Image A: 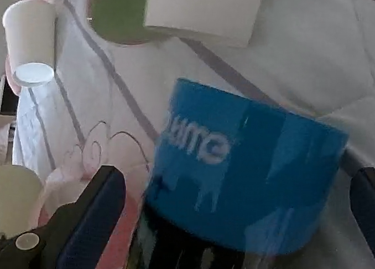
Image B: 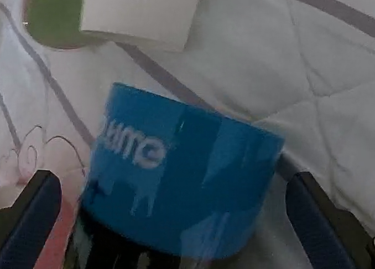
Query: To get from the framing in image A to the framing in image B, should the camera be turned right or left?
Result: right
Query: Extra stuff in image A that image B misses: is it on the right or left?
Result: left
